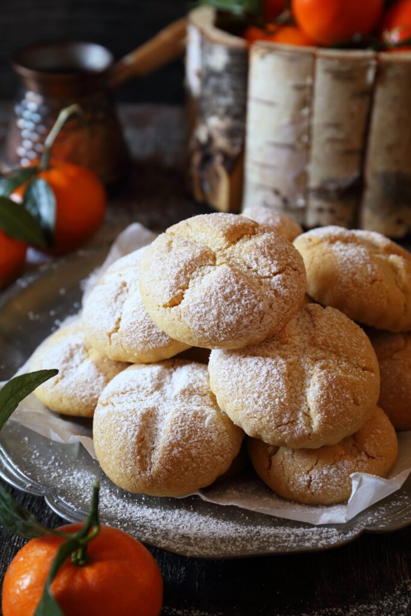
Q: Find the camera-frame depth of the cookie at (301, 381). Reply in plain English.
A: From where the picture was taken, the cookie at (301, 381) is about 388 millimetres away.
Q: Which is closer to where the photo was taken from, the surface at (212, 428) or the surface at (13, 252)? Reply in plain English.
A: Between the surface at (212, 428) and the surface at (13, 252), the one that comes first in depth is the surface at (212, 428).
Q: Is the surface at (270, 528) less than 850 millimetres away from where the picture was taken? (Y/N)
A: Y
